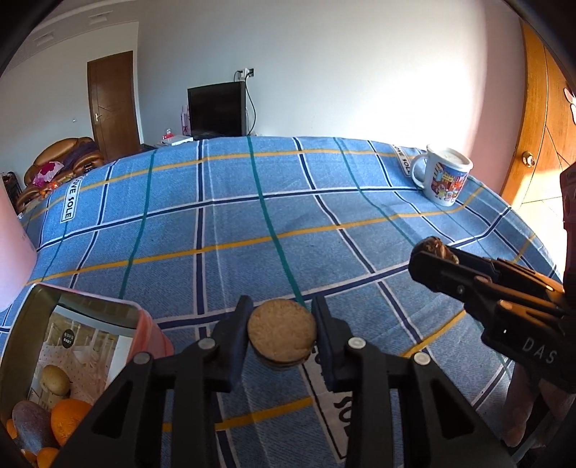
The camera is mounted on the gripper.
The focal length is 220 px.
Please report the distance between the lens and the surface at (x=127, y=162).
[A] 172 mm
[B] 265 mm
[B] 265 mm
So how far away from us is the surface at (x=456, y=335) in this picture?
[A] 137 mm
[B] 242 mm
[A] 137 mm
What's the camera-distance offset of the surface at (x=457, y=186) beyond the surface at (x=341, y=364)?
[A] 133 mm
[B] 79 mm
[C] 47 mm
[D] 224 mm
[D] 224 mm
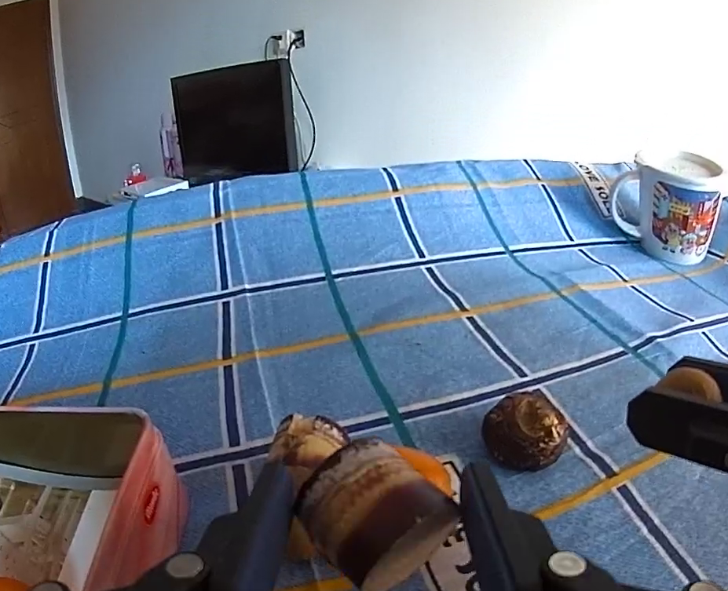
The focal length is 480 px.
Please report the distance between the lens and the surface at (x=331, y=30).
[A] 3603 mm
[B] 1477 mm
[C] 2306 mm
[B] 1477 mm
So how far away from us is the surface at (x=389, y=103) in this picture?
[A] 2465 mm
[B] 1453 mm
[C] 7094 mm
[D] 4182 mm
[B] 1453 mm
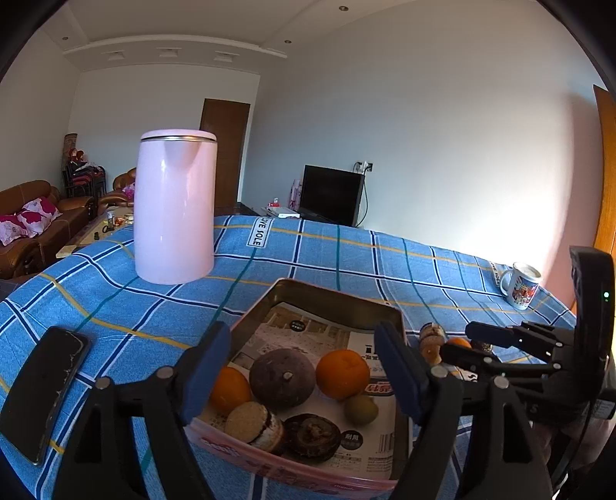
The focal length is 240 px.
Please report the distance between the lens and the surface at (x=253, y=157).
[A] 15462 mm
[B] 9698 mm
[C] 3815 mm
[D] 6083 mm
[C] 3815 mm
So how far away from us is the surface at (x=164, y=164) in this picture?
[A] 241 mm
[B] 139 mm
[A] 241 mm
